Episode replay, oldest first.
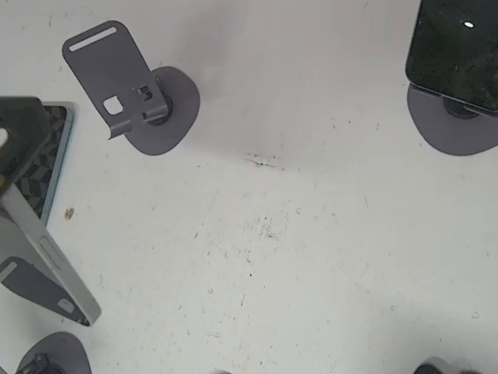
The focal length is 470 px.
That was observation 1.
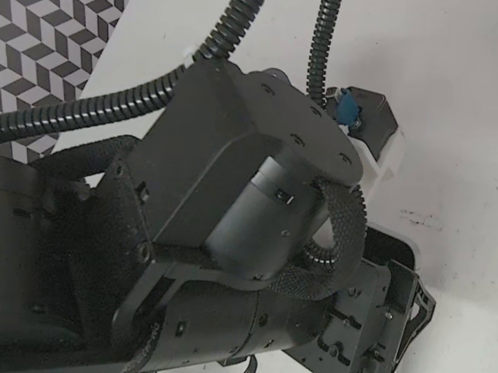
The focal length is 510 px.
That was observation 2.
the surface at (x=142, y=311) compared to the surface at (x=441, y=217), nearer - the surface at (x=142, y=311)
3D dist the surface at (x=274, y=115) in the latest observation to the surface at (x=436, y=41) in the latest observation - 32.7 cm
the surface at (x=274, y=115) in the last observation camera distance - 17.9 cm
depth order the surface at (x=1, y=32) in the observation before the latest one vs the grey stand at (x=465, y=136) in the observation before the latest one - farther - the surface at (x=1, y=32) in the observation before the latest one
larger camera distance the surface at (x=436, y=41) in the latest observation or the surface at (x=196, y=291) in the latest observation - the surface at (x=436, y=41) in the latest observation
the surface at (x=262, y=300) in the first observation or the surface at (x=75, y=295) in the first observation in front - the surface at (x=75, y=295) in the first observation
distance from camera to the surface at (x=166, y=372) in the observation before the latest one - 39.6 cm
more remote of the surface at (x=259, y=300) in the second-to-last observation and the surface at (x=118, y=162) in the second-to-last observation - the surface at (x=118, y=162) in the second-to-last observation
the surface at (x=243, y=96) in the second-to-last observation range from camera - 43.0 cm
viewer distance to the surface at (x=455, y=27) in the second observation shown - 43.5 cm
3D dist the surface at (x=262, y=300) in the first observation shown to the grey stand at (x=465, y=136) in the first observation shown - 19.6 cm
